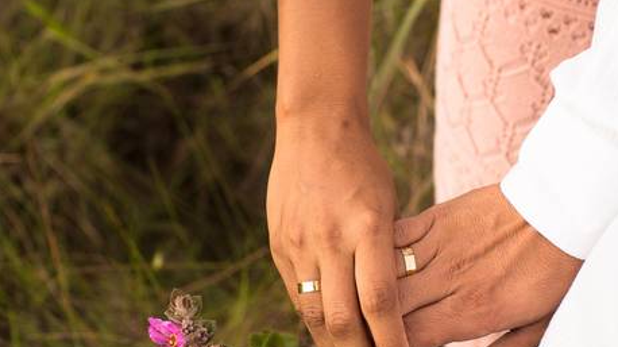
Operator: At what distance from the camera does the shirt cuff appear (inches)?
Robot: 20.4
